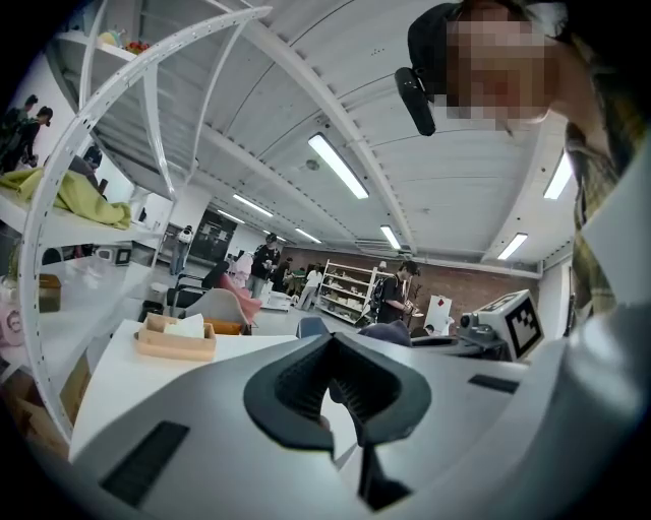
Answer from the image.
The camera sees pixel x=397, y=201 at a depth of 269 centimeters.
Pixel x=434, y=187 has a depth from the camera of 200 centimeters.
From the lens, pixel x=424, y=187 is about 210 centimeters away.
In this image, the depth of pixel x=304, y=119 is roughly 158 centimeters.
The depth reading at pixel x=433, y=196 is 220 centimeters.
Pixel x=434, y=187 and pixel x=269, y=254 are 300 centimeters apart.
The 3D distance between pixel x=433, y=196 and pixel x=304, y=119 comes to 231 centimeters.
